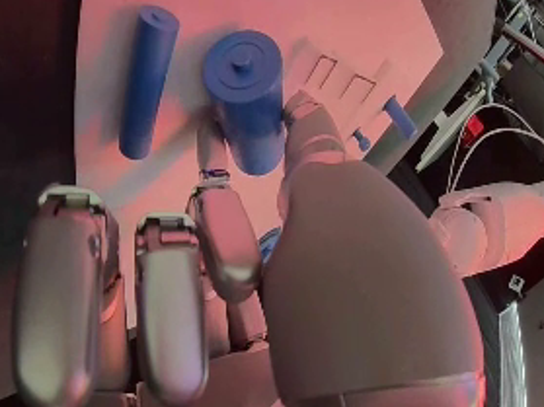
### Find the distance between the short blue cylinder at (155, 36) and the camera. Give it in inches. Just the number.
2.8

